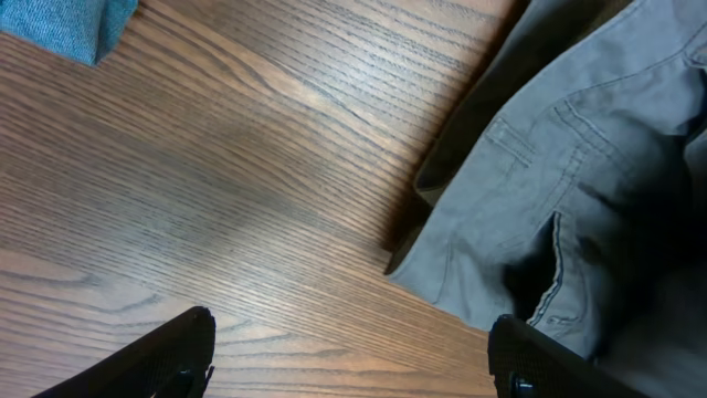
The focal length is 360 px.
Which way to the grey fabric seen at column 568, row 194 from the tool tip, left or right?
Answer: right
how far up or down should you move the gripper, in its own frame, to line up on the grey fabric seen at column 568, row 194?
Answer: down: 31 millimetres
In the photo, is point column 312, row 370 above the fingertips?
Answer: no
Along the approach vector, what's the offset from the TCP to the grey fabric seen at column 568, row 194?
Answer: approximately 149 millimetres
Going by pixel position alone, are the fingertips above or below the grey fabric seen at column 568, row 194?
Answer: below
